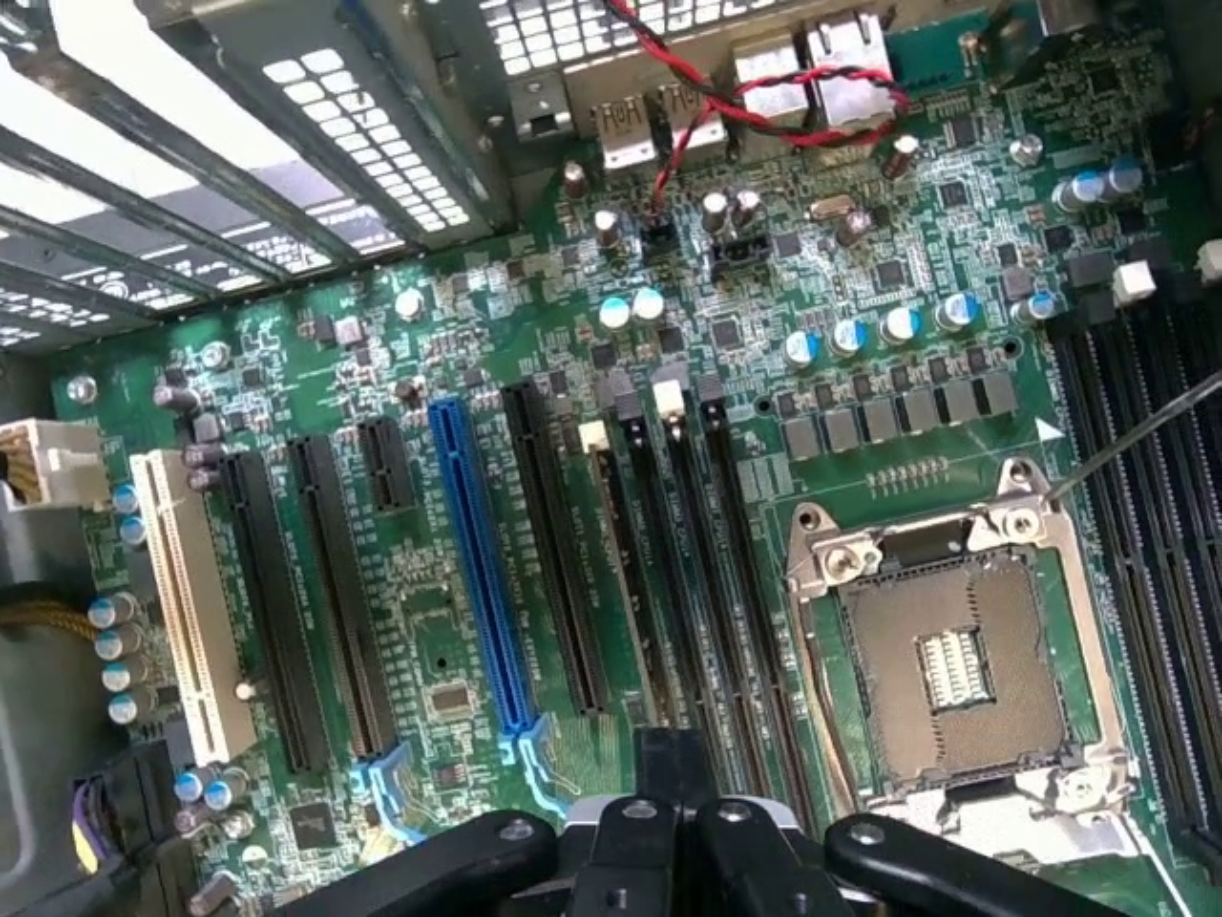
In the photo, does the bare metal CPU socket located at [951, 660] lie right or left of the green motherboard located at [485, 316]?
right
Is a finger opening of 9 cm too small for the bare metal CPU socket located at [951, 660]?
no
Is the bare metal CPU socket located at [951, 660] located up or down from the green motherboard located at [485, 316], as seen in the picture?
down
